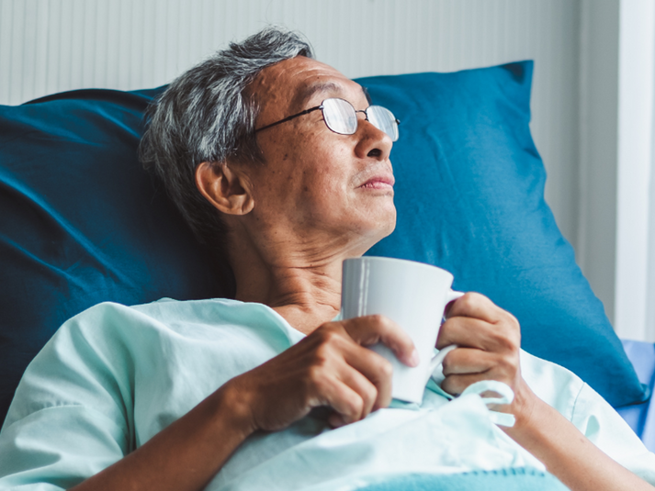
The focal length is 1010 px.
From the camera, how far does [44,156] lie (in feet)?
4.86

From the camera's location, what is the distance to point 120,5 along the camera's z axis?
2.01 meters

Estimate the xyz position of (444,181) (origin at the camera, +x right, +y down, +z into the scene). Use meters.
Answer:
(0.19, -0.10, 1.61)

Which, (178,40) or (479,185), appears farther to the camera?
(178,40)

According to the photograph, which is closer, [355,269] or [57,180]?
[355,269]

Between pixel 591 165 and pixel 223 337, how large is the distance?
1324mm

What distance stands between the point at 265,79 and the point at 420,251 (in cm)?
36

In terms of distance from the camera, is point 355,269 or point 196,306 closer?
point 355,269

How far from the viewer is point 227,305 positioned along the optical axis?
3.98 feet

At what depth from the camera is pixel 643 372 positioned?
1.64m

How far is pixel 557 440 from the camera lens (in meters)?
1.04

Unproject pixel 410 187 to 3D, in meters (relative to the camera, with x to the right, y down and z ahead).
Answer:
(0.13, -0.09, 1.60)

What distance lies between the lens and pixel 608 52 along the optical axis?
217 centimetres

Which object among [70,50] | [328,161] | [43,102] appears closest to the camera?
[328,161]

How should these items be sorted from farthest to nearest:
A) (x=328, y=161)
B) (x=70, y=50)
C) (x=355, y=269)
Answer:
(x=70, y=50), (x=328, y=161), (x=355, y=269)

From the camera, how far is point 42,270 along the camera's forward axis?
137cm

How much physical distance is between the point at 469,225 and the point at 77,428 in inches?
29.5

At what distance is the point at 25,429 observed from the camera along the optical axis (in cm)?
103

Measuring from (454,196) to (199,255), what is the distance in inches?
16.4

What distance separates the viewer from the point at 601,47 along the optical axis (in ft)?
7.24

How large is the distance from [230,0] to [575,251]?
0.95 m

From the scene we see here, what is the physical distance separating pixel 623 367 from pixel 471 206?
0.34 meters

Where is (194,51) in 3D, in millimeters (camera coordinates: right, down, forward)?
(-265, -388, 2051)
